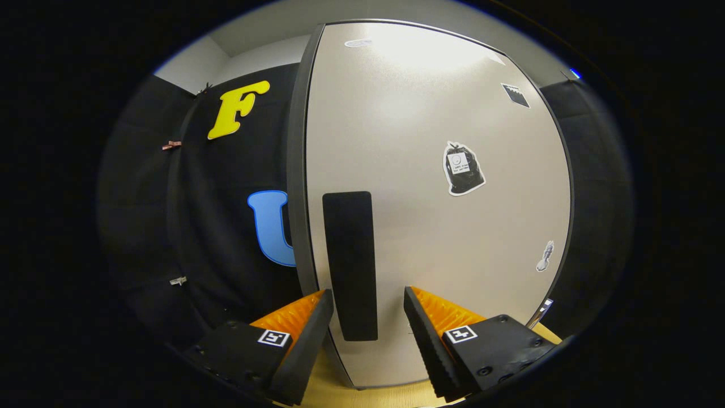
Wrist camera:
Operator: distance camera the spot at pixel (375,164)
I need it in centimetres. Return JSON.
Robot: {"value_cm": 15.0}
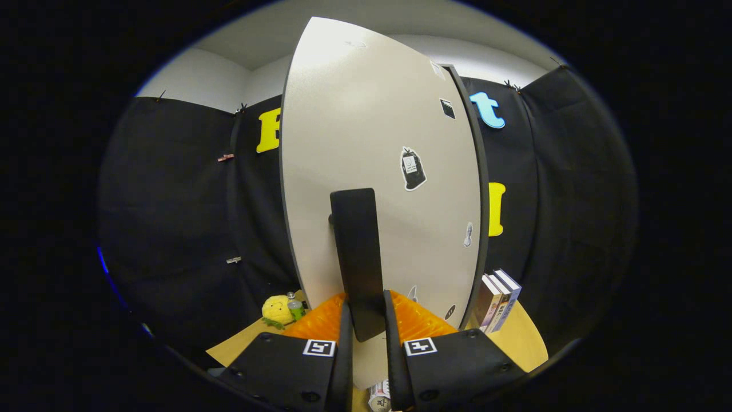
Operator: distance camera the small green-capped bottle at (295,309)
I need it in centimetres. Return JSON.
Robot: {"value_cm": 54.4}
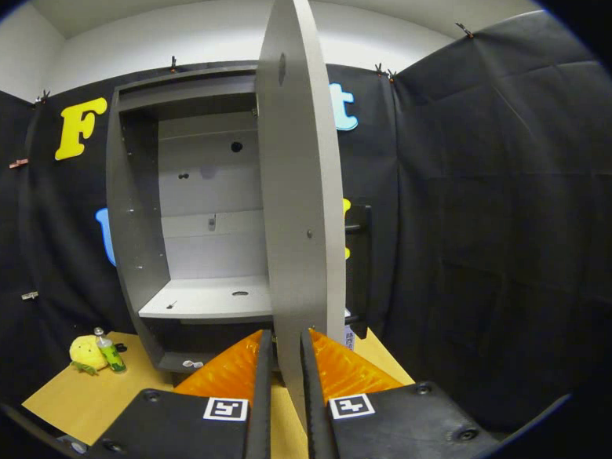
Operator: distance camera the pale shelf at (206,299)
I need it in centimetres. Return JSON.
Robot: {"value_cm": 58.1}
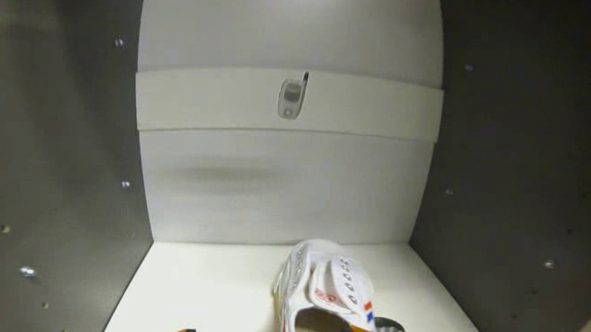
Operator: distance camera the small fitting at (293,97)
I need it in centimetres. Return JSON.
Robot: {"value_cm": 30.2}
